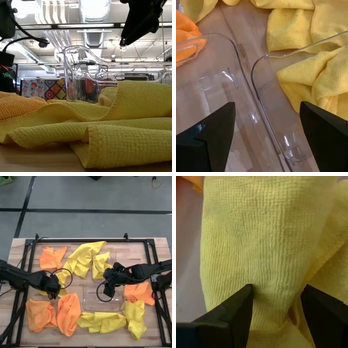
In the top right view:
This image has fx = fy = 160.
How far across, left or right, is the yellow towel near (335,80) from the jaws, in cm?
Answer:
10.6 cm right.
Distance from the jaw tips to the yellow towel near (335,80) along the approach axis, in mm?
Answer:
126 mm.
